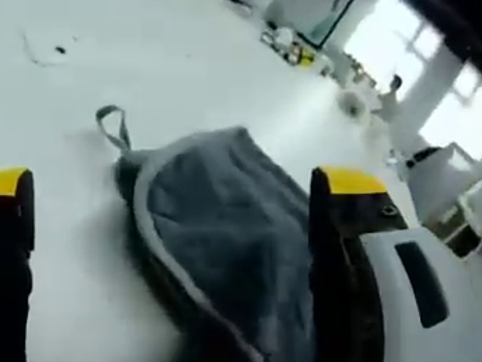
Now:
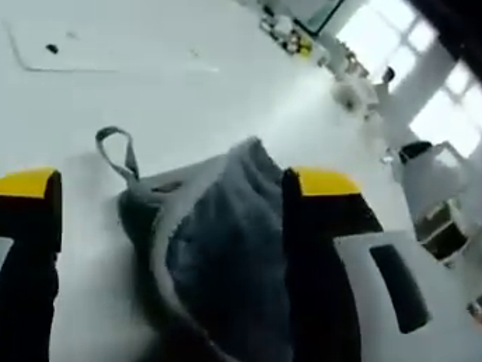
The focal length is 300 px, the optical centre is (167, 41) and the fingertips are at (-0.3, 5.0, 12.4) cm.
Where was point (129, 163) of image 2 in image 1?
[122, 134]
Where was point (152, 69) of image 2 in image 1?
[146, 66]
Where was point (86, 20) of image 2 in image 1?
[86, 25]
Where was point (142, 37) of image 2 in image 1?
[137, 39]
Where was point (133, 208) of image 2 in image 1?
[126, 172]
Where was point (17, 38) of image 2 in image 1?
[27, 38]
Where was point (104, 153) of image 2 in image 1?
[103, 129]
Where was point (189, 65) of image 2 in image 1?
[186, 64]
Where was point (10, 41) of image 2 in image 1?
[22, 41]
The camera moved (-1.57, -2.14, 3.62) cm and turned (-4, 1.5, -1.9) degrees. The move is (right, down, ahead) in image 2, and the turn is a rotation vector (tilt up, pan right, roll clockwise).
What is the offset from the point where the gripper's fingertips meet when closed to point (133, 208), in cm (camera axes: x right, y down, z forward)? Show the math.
Match in image 1: (126, 172)
Lens distortion: too large to triangulate
Estimated depth ≈ 14.7 cm
Right of the camera ≈ -1.9 cm
Down from the camera ≈ 9.2 cm
Offset = (right, down, depth) − fingertips = (-1.9, 9.2, 14.7) − (-0.3, 5.0, 12.4) = (-1.6, 4.2, 2.3) cm
Between the fingers? no
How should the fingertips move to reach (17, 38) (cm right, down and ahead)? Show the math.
Match in image 1: (27, 38)
Lens distortion: noticeable, but triangulation still works here
With the camera's turn undone = (27, 38) rotated by (4, -1.5, 1.9) degrees = (17, 12)
Parallax in y = 12 − 38 = -26 px
Pixels from centre = 12 − 41 = -29 px
Depth = (focal length × move down − pixels from centre × move ahead) / parallax = (300 × (-2.14) − (-29) × 3.62) / (-26) = (-642 − (-104.98)) / (-26) = -537.02 / (-26) = 20.7 cm
Right of the camera ≈ -11.3 cm
Down from the camera ≈ -0.2 cm
Offset = (right, down, depth) − fingertips = (-11.3, -0.2, 20.7) − (-0.3, 5.0, 12.4) = (-11.0, -5.2, 8.3) cm
Between the fingers? no
